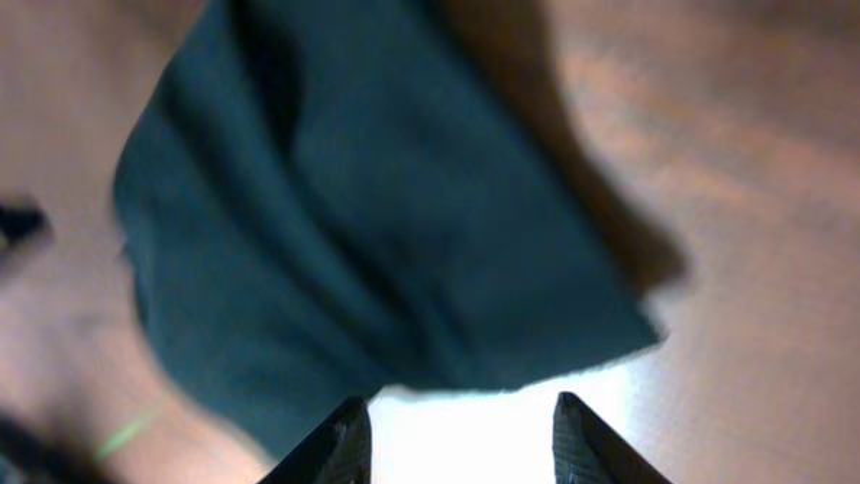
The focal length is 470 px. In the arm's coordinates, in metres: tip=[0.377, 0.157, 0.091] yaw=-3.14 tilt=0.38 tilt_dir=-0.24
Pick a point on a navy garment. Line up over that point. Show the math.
Navy garment: at (368, 252)
Going straight down, the gripper lands at: (551, 272)
Error right in the picture ≈ -0.081 m
Error up in the picture ≈ -0.003 m
Picture right, in the arm's axes = (cos(yaw), sin(yaw)) = (cos(-3.14), sin(-3.14)) = (-1.000, -0.002)
Picture up, in the arm's axes = (-sin(yaw), cos(yaw)) = (0.002, -1.000)
Move = error right · picture right + error up · picture up = -0.081 · (-1.000, -0.002) + (-0.003) · (0.002, -1.000) = (0.081, 0.003) m
New position = tip + move = (0.377, 0.157) + (0.081, 0.003) = (0.458, 0.160) m
Distance to move = √(0.081² + 0.003²) = 0.081 m
Lined up before the move (within 0.02 m)? 0.081 ≥ 0.02, so no
